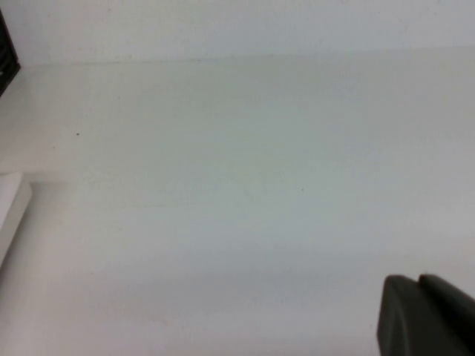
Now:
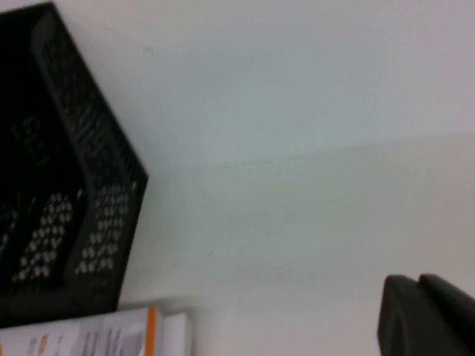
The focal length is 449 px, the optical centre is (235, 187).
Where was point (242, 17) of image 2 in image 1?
out of view
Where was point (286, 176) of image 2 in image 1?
[186, 74]
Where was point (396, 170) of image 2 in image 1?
[302, 76]
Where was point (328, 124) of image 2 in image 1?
[235, 22]
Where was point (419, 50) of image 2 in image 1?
out of view
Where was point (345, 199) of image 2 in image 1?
[247, 95]
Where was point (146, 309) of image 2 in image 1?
out of view
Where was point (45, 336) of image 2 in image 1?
out of view
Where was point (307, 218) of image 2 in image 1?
[204, 108]
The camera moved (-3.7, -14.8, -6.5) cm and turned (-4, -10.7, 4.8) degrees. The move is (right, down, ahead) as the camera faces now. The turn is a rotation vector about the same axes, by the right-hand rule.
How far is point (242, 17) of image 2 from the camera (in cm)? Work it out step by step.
In image 1: out of view, so can't triangulate
Depth by eye ≈ 45.8 cm
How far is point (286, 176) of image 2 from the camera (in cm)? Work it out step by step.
In image 1: (186, 74)
Lens distortion: small
With the camera's turn undone = (186, 74) rotated by (4, 10.7, -4.8) degrees = (259, 42)
Disparity in y = 42 - 176 = -134 px
Pixels from centre = 42 - 187 = -145 px
Depth = (focal length × move down - pixels from centre × move ahead) / disparity = (449 × (-14.8) - (-145) × (-6.5)) / (-134) = (-6645.2 - 942.5) / (-134) = -7587.7 / (-134) = 56.6 cm
